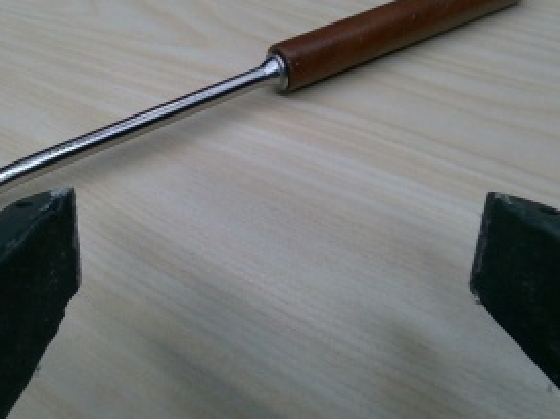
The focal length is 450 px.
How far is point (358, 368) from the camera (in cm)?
10.8
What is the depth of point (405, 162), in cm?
14.5
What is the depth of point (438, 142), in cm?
14.9
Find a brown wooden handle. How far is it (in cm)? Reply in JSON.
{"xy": [338, 45], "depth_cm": 16.0}
